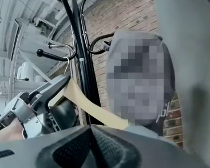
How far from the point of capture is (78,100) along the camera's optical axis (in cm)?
18.0

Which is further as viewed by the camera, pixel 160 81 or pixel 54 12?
pixel 54 12

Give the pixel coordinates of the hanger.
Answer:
[89, 107]

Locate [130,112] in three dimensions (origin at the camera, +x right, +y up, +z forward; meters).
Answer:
(0.041, -0.046, 0.137)

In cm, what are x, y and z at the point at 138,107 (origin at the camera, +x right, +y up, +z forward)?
(5.4, -3.7, 13.2)

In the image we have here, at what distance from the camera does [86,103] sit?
0.176 metres

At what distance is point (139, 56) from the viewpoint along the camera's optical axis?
12.9 cm

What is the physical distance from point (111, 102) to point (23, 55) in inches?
30.05

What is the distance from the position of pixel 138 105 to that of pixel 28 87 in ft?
2.687

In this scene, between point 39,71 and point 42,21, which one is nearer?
point 39,71

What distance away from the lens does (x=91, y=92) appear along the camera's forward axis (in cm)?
24.5

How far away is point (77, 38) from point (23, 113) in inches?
9.39

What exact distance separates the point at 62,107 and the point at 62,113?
16 millimetres

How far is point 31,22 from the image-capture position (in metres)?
1.061

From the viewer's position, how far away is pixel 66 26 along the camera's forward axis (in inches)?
49.22

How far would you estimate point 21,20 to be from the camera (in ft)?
2.818

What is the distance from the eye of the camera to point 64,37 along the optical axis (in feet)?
4.079

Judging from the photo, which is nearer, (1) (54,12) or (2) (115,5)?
(2) (115,5)
